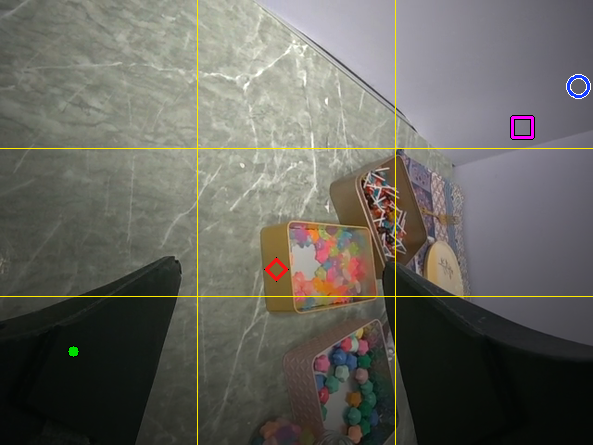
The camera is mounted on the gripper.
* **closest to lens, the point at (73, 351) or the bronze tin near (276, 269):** the point at (73, 351)
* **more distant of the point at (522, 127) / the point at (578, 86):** the point at (522, 127)
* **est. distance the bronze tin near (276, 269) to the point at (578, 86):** 0.760 m
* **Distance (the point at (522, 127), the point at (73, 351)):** 1.068 m
